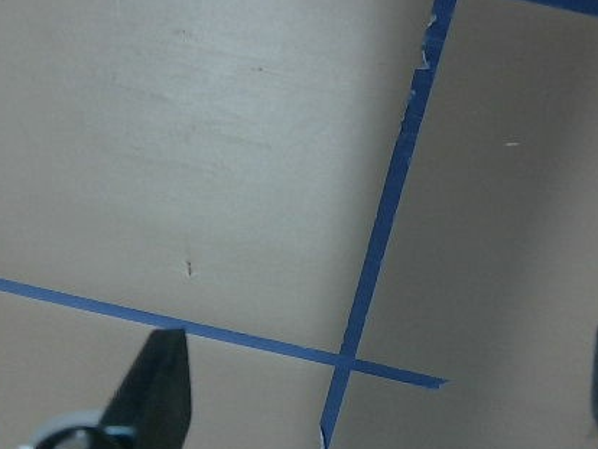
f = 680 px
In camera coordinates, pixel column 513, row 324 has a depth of 38.0 centimeters.
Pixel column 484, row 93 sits 31.3 centimeters from the camera.
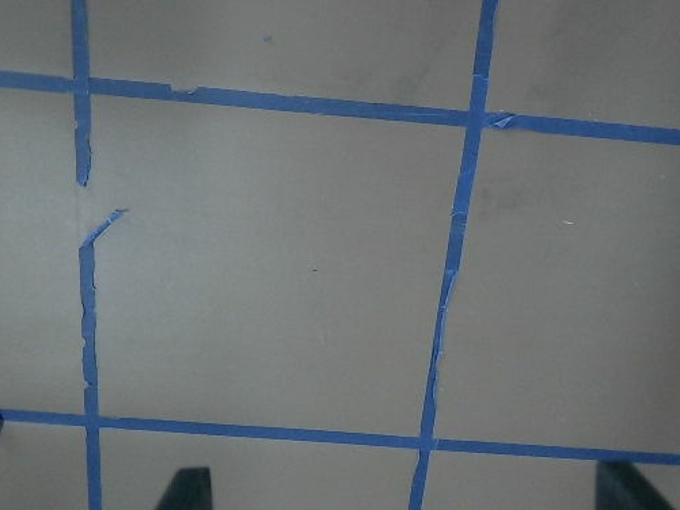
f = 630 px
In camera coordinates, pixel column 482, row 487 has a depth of 47.5 centimeters.
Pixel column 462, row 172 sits 40.0 centimeters from the camera.
